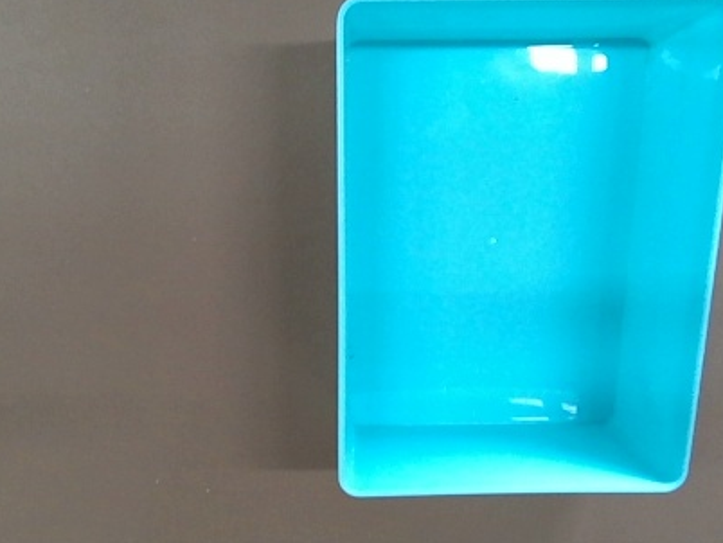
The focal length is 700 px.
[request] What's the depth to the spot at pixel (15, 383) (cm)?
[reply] about 54.5 centimeters
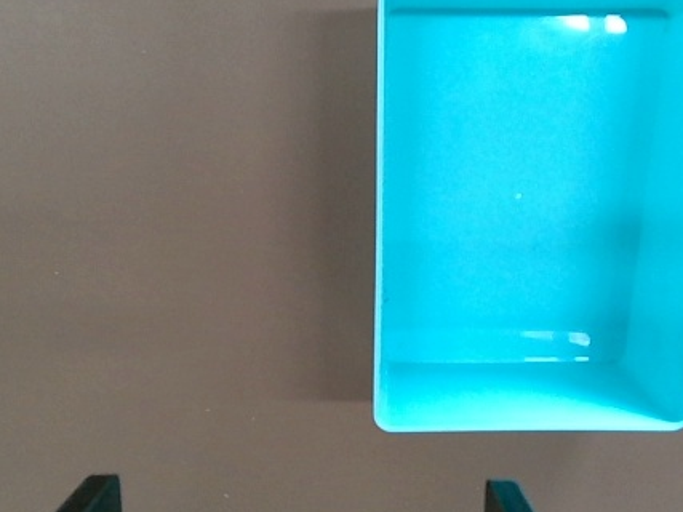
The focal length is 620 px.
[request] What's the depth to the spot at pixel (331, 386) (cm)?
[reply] about 56.7 centimeters
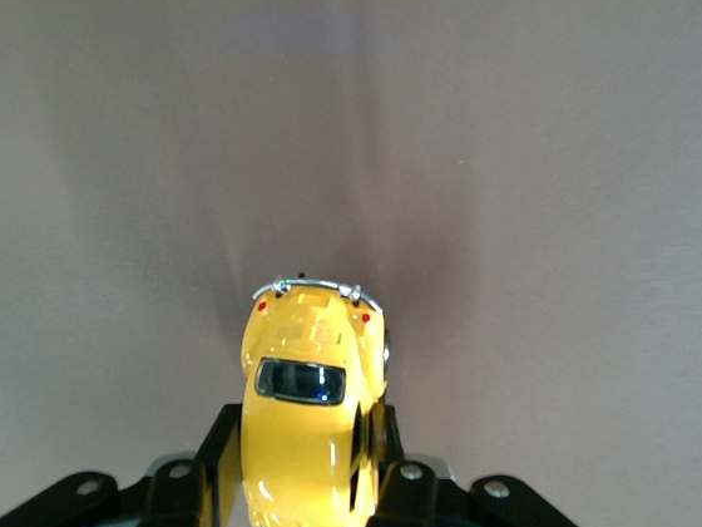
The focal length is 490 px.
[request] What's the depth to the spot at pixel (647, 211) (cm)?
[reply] about 13.7 centimeters
